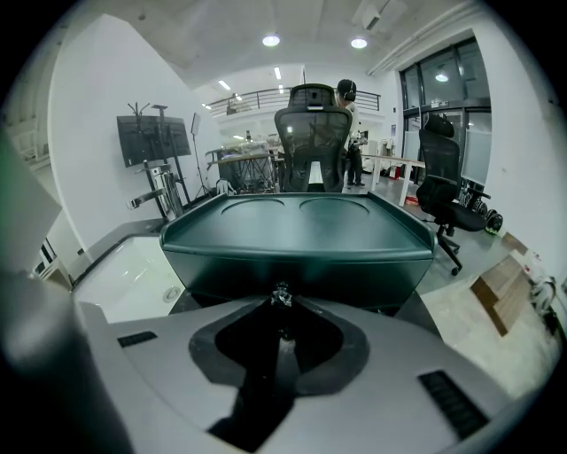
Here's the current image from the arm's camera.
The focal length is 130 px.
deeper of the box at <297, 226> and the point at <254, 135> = point at <254, 135>
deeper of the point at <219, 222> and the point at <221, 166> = point at <221, 166>
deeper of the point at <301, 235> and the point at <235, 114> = point at <235, 114>
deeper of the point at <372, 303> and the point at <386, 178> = point at <386, 178>
